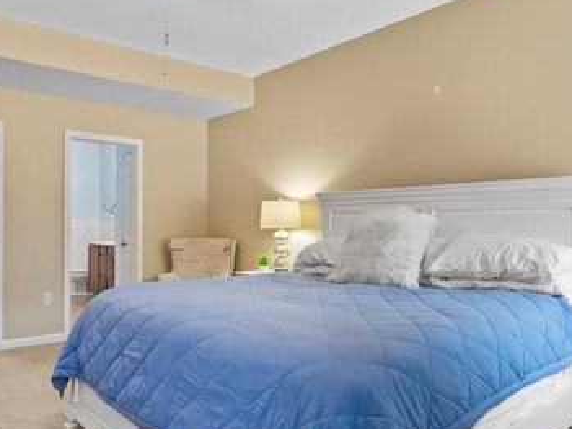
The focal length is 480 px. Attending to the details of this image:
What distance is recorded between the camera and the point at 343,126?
4174mm

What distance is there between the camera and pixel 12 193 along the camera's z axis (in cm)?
419

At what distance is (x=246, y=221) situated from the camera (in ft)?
16.7

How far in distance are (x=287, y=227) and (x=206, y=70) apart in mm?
1724

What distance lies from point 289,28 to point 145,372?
2.88 m

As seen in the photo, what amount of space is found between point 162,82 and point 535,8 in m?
2.88

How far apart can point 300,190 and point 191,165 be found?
157 centimetres

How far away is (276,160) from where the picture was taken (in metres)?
4.77

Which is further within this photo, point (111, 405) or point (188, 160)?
point (188, 160)

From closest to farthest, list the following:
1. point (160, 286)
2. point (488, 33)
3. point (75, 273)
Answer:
point (160, 286)
point (488, 33)
point (75, 273)

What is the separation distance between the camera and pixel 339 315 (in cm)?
189

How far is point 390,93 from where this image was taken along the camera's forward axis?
3.83m

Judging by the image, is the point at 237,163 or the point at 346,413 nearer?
the point at 346,413

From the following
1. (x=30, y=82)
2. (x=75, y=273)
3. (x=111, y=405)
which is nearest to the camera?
(x=111, y=405)

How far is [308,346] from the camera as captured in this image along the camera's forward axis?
1.46m

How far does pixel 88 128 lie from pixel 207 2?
2049 millimetres

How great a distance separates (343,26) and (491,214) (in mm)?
1818

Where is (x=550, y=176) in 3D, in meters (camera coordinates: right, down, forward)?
(1.54, -0.22, 2.99)

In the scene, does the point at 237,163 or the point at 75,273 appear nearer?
the point at 237,163

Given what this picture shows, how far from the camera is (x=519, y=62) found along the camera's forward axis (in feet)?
10.3

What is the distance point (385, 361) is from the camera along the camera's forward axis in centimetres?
138

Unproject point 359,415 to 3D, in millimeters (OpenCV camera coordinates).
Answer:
(180, 504, 1223)

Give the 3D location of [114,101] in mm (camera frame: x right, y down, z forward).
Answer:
(-1691, -1103, 4676)
